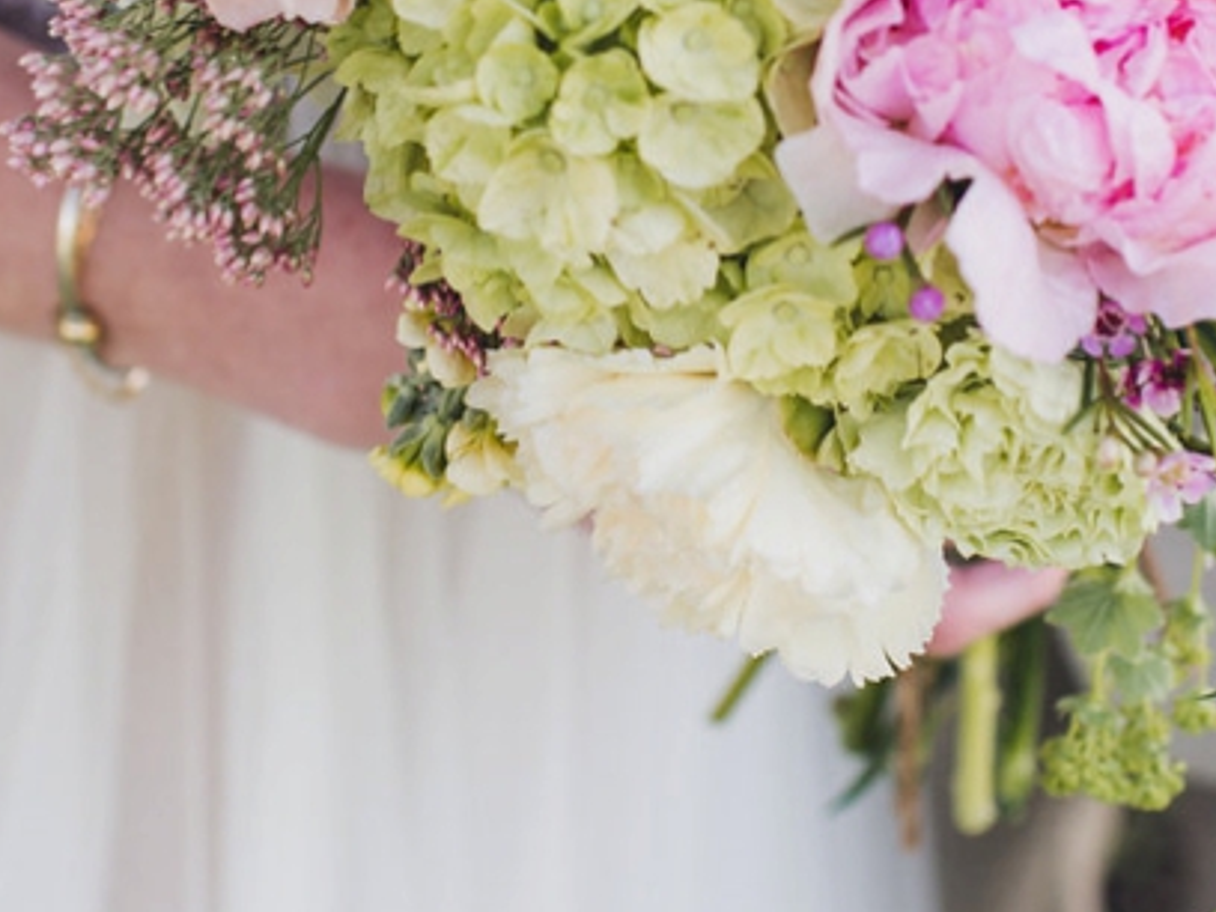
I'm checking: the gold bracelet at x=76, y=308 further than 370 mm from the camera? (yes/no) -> Yes.
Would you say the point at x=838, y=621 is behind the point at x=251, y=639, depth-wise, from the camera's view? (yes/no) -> No.
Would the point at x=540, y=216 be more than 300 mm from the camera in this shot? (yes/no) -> Yes.
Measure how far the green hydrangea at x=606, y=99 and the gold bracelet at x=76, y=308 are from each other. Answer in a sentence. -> I get 239 mm.
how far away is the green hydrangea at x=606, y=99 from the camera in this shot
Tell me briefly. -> 507 mm, roughly.
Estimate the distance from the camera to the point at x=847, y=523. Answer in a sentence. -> That's 541 mm.
